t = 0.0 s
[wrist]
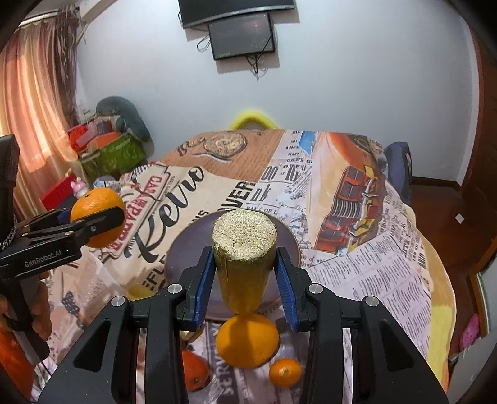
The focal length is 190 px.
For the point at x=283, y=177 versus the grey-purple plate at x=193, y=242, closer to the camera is the grey-purple plate at x=193, y=242.
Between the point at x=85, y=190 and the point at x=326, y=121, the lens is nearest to the point at x=85, y=190.
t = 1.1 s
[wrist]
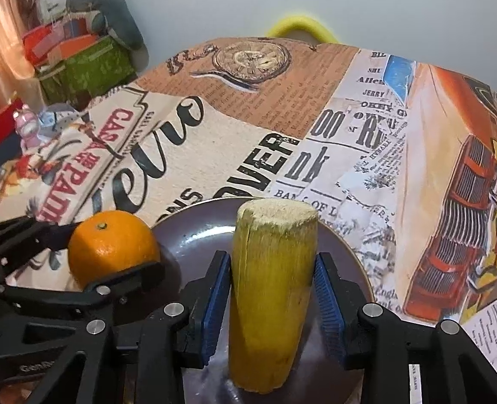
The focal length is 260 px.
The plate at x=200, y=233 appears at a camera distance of 8.5 in.
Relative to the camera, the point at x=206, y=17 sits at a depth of 41.6 in.
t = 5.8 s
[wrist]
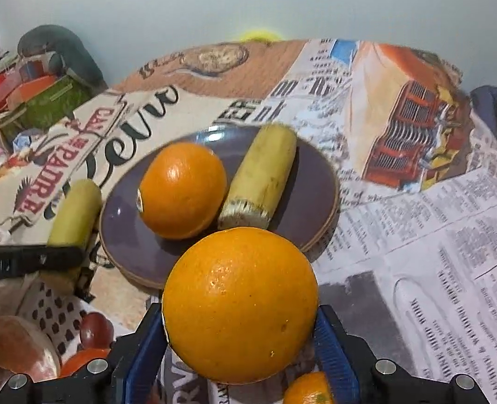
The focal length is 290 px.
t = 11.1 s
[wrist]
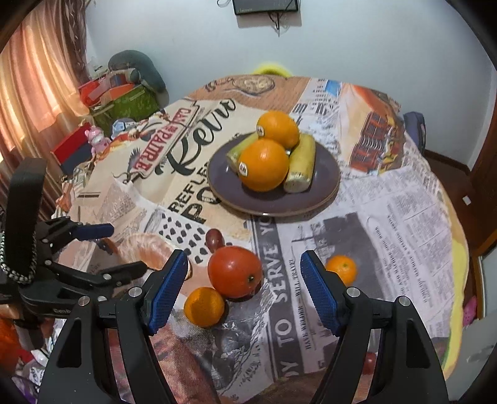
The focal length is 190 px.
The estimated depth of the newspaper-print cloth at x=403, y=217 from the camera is 7.8 in.
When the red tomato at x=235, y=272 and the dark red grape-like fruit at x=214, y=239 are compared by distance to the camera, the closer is the red tomato.
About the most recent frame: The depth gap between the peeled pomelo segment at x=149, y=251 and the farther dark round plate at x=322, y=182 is 2.1 in.
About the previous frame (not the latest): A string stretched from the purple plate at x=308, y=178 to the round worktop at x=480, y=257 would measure 5.9 in.
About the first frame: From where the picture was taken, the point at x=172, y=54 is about 39.3 in away.
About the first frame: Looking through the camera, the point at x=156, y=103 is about 49.5 in away.
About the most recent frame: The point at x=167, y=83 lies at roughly 50.6 in from the camera.
